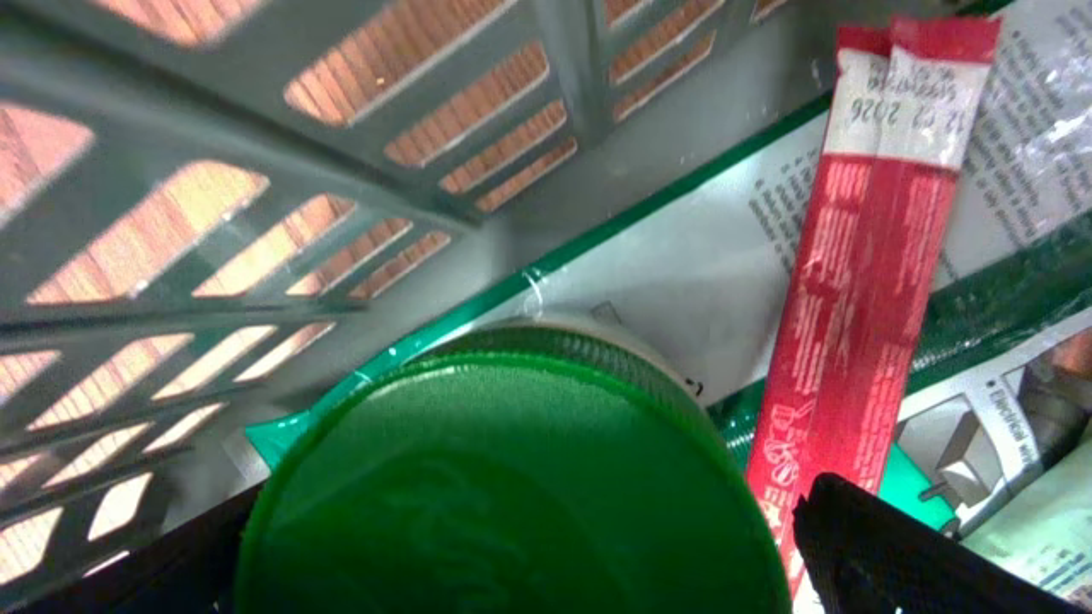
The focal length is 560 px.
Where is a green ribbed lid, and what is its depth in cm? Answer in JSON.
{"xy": [517, 483], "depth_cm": 6.0}
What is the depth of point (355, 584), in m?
0.06
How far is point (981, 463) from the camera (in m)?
0.14
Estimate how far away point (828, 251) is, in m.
0.13
